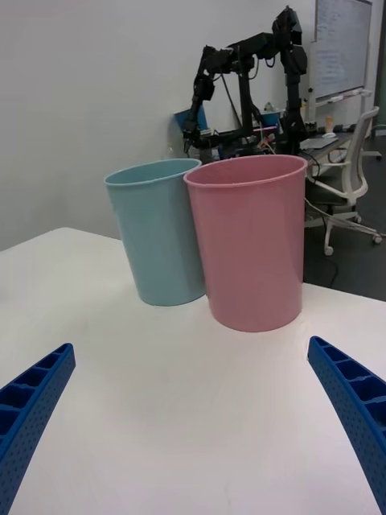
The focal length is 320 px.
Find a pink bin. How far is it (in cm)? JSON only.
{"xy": [252, 242], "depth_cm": 39.1}
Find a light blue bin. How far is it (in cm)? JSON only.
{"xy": [157, 234], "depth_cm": 48.7}
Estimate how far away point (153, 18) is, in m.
1.832
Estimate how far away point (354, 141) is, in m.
1.963
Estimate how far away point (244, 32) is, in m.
2.480
